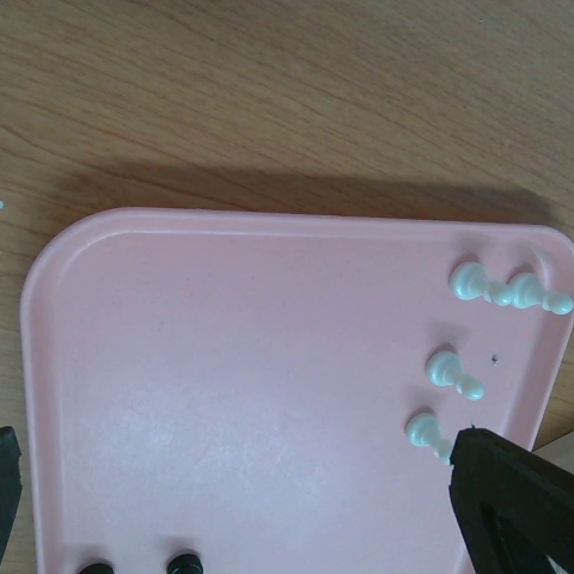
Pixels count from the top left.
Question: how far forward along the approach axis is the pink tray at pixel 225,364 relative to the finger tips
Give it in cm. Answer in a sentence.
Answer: I'd say 7.6 cm.

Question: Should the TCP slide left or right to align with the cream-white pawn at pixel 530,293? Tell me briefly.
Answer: The cream-white pawn at pixel 530,293? right.

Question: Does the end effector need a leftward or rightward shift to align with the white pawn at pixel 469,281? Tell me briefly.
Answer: The white pawn at pixel 469,281? right.

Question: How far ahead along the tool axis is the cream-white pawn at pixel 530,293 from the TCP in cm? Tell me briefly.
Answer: Around 10.4 cm to go.

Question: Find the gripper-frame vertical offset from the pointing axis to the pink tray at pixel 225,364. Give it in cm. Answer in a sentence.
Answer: Shift 2.8 cm down.

